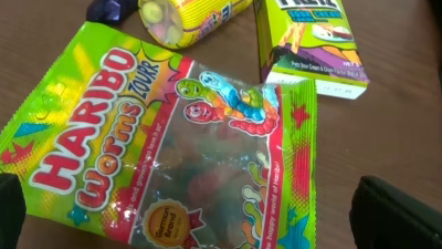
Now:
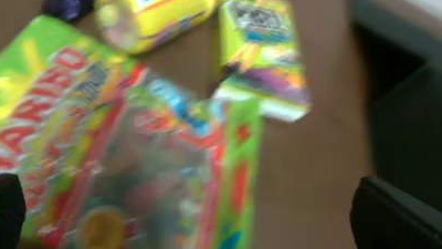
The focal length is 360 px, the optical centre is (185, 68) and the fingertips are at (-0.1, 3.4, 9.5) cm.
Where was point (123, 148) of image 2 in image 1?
[179, 141]
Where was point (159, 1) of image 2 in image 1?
out of view
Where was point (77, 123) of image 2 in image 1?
[133, 120]
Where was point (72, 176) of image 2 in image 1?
[133, 172]
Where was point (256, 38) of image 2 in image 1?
[304, 17]
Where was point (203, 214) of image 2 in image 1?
[267, 200]
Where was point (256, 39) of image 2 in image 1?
[304, 18]
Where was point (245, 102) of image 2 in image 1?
[299, 84]
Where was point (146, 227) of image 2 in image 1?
[210, 217]
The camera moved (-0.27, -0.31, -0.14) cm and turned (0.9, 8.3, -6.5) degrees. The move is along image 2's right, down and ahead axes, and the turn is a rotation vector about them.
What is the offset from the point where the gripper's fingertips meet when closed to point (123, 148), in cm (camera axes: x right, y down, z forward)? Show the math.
In image 1: (179, 141)
Lens distortion: small
With the camera's turn undone = (179, 141) rotated by (-0.9, -8.3, 6.5) degrees = (118, 144)
Disparity in x = 118 - 123 = -5 px, too small to triangulate
Depth ≈ 21.4 cm
Right of the camera = (x - centre x) × depth / focal length = (123 - 185) × 21.4 / 360 = -3.7 cm
Down from the camera = (y - centre y) × depth / focal length = (148 - 68) × 21.4 / 360 = 4.8 cm
From the fingertips = (right, down, depth) - fingertips = (-3.7, 4.8, 21.4) - (-0.1, 3.4, 9.5) = (-3.6, 1.4, 11.9) cm
Is that point where the fingertips would close? no
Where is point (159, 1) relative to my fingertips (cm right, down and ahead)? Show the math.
In image 1: out of view, so can't triangulate
Depth ≈ 26.0 cm
Right of the camera = (x - centre x) × depth / focal length = (159 - 185) × 26.0 / 360 = -1.9 cm
Down from the camera = (y - centre y) × depth / focal length = (1 - 68) × 26.0 / 360 = -4.8 cm
From the fingertips = (right, down, depth) - fingertips = (-1.9, -4.8, 26.0) - (-0.1, 3.4, 9.5) = (-1.8, -8.2, 16.5) cm
Is that point where the fingertips would close? no
